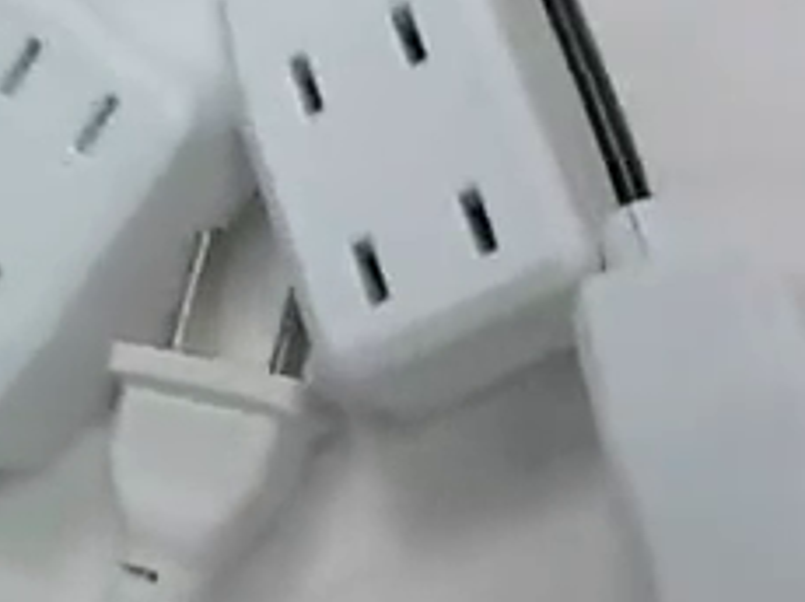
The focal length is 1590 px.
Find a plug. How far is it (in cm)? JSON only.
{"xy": [407, 166], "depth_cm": 14.7}
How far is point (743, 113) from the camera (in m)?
0.15
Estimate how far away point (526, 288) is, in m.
0.14
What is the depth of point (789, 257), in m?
0.15
